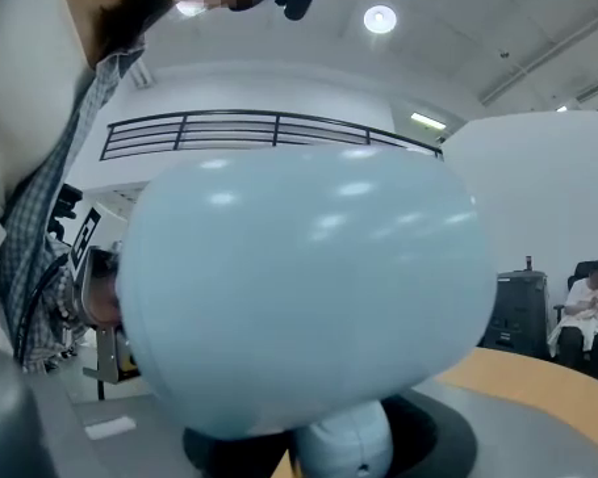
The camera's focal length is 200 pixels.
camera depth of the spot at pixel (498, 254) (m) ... 1.673
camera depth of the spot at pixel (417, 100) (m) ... 3.173
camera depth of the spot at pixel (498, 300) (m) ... 1.204
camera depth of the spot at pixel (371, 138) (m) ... 2.930
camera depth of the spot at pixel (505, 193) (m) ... 1.637
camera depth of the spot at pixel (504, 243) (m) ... 1.612
